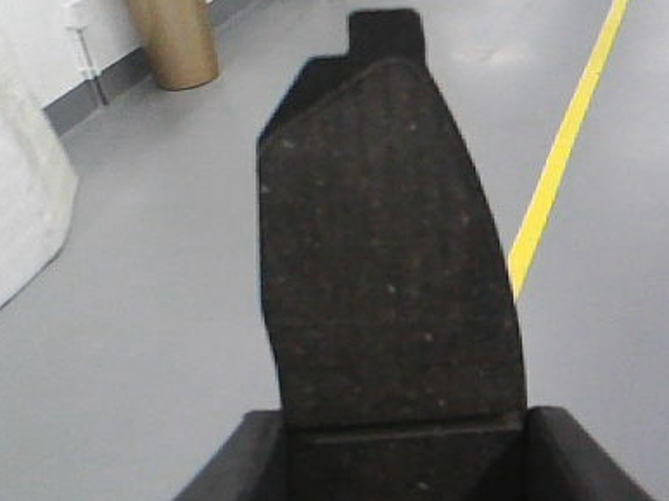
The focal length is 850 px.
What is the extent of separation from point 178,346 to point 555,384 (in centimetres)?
81.0

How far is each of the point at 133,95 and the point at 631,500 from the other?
339.5 cm

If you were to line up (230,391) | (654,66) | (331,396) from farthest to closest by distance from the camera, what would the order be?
(654,66), (230,391), (331,396)

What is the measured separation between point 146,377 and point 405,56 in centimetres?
175.6

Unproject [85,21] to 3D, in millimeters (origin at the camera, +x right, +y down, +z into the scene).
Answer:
(-878, -814, 3135)

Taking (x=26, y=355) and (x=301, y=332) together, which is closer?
(x=301, y=332)

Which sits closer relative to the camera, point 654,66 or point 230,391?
point 230,391

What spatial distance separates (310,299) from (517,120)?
2554mm

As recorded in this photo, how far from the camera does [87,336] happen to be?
1987mm

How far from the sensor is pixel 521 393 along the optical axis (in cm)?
11.7

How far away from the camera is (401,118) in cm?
12.0

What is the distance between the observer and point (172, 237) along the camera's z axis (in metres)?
2.306

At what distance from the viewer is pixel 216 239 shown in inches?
88.68

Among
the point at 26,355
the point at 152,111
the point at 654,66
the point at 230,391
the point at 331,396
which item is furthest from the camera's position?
the point at 152,111

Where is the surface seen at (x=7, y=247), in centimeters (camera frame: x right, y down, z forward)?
(-80.2, -0.6, 219.0)

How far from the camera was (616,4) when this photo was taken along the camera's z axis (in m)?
3.302

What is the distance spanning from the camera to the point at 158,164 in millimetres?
2727

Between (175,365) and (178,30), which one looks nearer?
(175,365)

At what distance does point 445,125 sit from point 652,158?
2322mm

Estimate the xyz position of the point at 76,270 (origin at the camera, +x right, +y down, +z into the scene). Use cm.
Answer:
(-65.5, 5.2, 225.1)

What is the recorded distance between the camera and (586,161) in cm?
230.5

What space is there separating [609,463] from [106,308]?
2.050 meters

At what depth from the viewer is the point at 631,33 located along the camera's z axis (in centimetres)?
303.4
